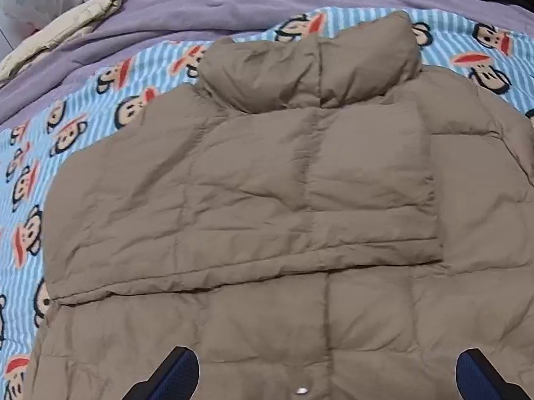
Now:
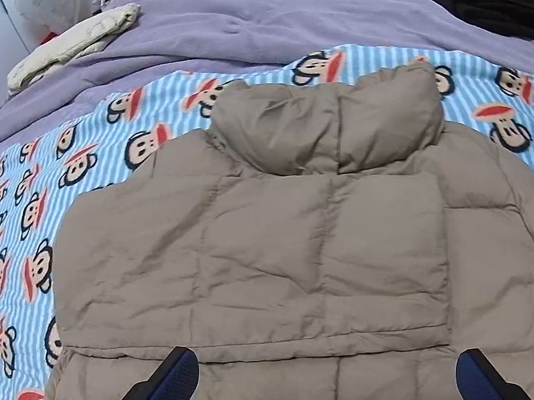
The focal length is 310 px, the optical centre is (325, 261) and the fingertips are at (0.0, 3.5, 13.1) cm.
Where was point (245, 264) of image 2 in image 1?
[231, 188]
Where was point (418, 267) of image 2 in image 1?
[404, 180]
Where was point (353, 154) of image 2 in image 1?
[334, 90]
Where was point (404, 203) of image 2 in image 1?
[386, 124]
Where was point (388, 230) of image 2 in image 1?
[371, 148]
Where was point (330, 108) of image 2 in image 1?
[312, 52]
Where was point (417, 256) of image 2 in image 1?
[402, 171]
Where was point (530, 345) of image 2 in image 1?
[527, 260]
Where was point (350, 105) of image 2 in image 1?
[330, 48]
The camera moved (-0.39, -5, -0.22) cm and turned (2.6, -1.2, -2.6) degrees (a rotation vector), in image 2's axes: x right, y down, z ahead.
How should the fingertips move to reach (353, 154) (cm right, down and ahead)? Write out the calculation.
Same point in image 1: (334, 90)
Lens distortion: too large to triangulate
Estimated depth: about 25.8 cm
Right of the camera: about 2.4 cm
Down from the camera: about -9.3 cm
From the fingertips = (right, down, depth) - fingertips = (2.4, -9.3, 25.8) - (0.0, 3.5, 13.1) = (2.4, -12.8, 12.7) cm
Is that point where the fingertips would close? no
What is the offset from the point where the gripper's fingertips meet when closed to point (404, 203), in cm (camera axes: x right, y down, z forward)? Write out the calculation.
Same point in image 1: (386, 124)
Lens distortion: too large to triangulate
Estimated depth: about 22.7 cm
Right of the camera: about 6.0 cm
Down from the camera: about -4.3 cm
From the fingertips = (right, down, depth) - fingertips = (6.0, -4.3, 22.7) - (0.0, 3.5, 13.1) = (6.0, -7.8, 9.6) cm
Is that point where the fingertips would close? no
